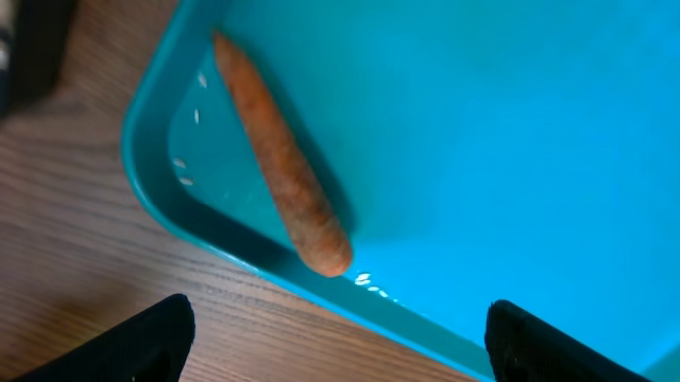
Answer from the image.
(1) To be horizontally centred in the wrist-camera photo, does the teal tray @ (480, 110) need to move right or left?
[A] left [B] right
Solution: A
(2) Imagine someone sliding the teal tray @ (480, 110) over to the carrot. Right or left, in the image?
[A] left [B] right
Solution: A
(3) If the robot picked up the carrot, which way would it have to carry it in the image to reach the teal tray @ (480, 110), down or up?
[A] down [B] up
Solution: B
